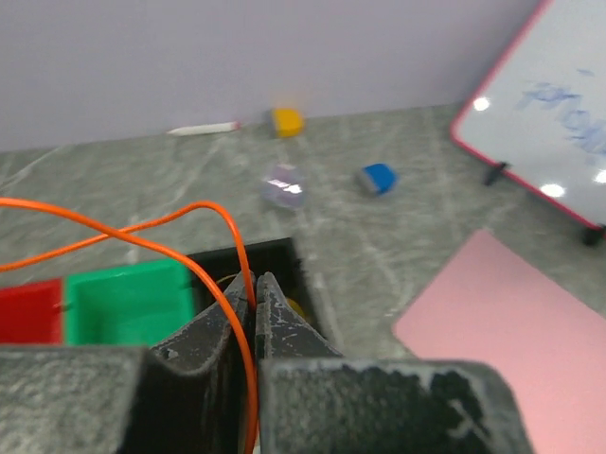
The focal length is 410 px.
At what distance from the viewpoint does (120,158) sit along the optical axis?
579 millimetres

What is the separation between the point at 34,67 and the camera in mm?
482

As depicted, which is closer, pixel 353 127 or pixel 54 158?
pixel 54 158

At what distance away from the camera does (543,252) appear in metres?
0.59

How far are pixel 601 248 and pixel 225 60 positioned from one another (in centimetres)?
59.0

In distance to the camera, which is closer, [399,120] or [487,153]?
[487,153]

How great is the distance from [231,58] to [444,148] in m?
0.36

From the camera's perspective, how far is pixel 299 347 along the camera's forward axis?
0.08 metres

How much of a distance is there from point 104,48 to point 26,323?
337 mm

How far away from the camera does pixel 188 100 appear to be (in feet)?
1.92

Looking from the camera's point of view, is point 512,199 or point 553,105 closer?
point 553,105

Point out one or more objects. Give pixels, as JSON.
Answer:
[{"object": "thin orange cable", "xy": [122, 230]}]

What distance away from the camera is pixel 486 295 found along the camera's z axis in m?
0.54

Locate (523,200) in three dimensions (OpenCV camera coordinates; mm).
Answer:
(329, -39, 633)

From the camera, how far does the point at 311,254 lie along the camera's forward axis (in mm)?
536

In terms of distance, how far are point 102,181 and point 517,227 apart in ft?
1.95

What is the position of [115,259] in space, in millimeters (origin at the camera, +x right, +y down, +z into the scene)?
(-234, 41, 495)

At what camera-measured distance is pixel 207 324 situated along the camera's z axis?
9.1 centimetres
